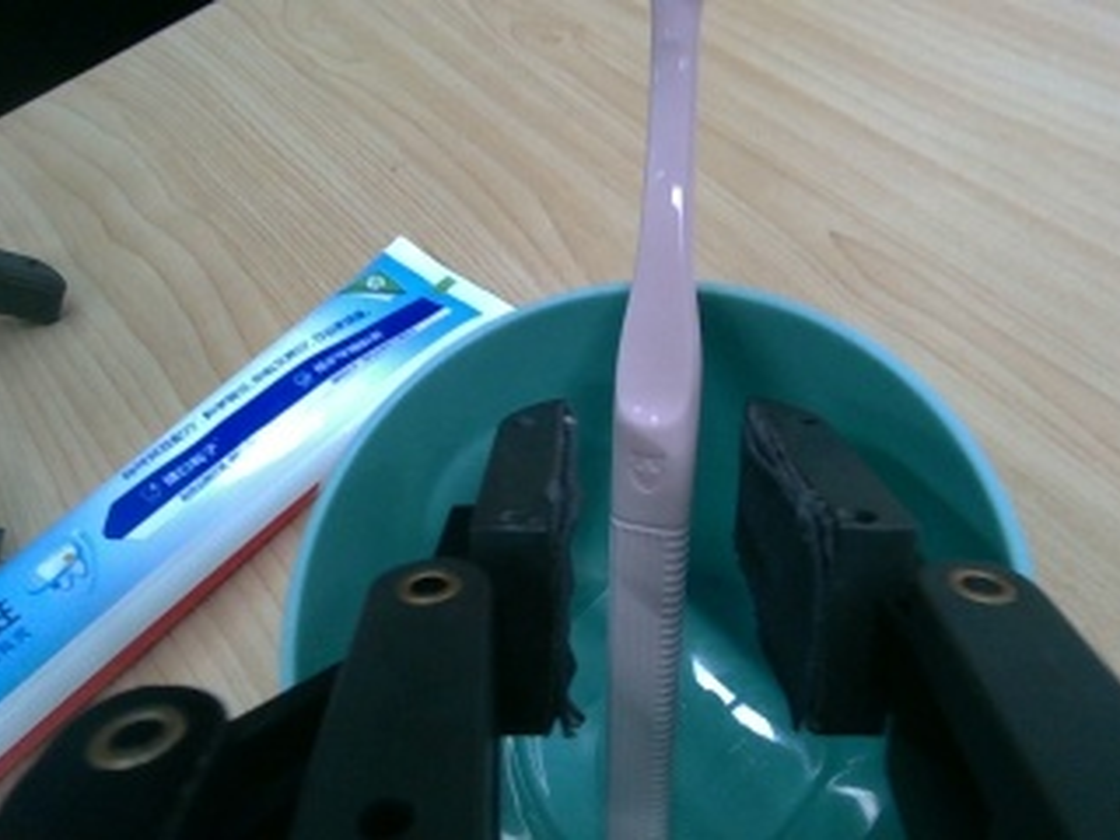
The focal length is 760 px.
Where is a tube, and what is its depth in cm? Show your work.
Position in the image: (232, 474)
Edges: (105, 481), (201, 597)
Apparent size = sqrt((201 - 105)**2 + (597 - 481)**2) = 151 px
Physical size ~ 3.8 cm
Depth = focal length * physical size / apparent size = 760 * 3.8 / 151 = 19.1 cm
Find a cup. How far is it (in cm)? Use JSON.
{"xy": [901, 456], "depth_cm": 10.3}
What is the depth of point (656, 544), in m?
0.084
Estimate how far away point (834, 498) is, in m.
0.076
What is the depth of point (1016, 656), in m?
0.060
